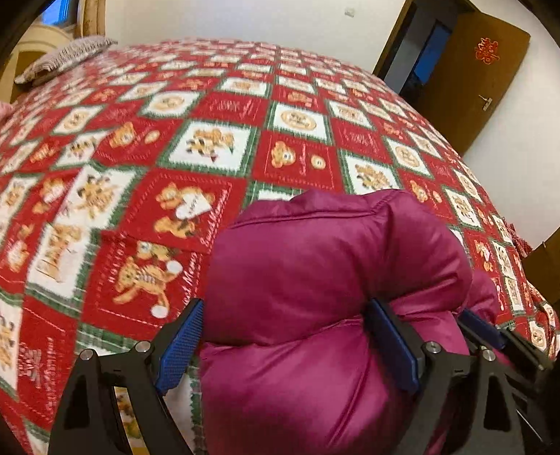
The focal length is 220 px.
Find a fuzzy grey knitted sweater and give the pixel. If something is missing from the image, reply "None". None
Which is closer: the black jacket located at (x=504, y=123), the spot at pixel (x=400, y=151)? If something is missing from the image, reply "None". None
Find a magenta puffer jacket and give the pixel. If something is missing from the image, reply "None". (x=320, y=279)
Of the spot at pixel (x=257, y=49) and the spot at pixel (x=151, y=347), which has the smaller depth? The spot at pixel (x=151, y=347).
